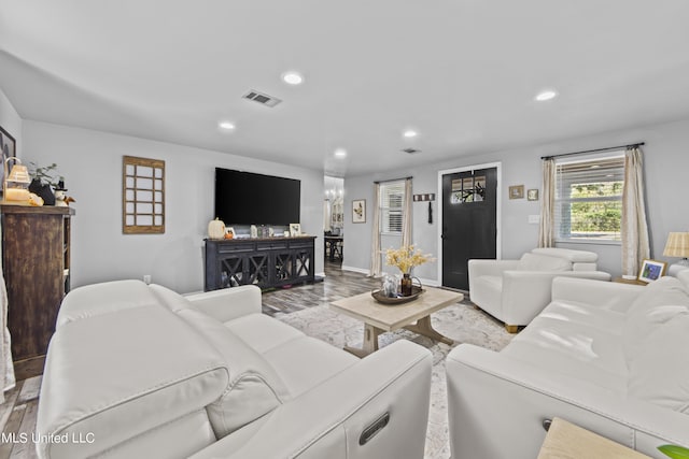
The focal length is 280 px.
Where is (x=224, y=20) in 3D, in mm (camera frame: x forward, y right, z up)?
(1617, -688, 1197)

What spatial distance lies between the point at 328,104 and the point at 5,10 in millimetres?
2040

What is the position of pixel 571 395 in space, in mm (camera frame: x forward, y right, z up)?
(892, 716, -524)

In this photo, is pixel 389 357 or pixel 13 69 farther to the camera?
pixel 13 69

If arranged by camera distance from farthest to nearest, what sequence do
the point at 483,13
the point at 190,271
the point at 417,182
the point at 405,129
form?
the point at 417,182 → the point at 190,271 → the point at 405,129 → the point at 483,13

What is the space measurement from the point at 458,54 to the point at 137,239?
4.34m

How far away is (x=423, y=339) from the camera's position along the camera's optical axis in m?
2.76

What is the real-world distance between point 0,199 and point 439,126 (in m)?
4.20

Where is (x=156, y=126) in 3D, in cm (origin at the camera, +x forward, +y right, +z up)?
(337, -224, 123)

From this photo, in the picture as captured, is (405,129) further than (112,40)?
Yes

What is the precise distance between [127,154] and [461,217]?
16.7ft

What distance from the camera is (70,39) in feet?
5.77

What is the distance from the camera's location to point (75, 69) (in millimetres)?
2111

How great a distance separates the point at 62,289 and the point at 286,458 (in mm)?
2678

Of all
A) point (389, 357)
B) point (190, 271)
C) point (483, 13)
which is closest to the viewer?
point (389, 357)

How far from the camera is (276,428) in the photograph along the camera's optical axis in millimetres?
681

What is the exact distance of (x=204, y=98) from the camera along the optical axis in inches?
102

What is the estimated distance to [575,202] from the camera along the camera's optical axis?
12.4ft

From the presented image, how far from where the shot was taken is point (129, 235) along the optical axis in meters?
3.83

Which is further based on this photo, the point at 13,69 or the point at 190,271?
the point at 190,271

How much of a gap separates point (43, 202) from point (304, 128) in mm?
2492

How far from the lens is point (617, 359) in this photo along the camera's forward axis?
1.49m

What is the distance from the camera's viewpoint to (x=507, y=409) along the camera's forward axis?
99 centimetres
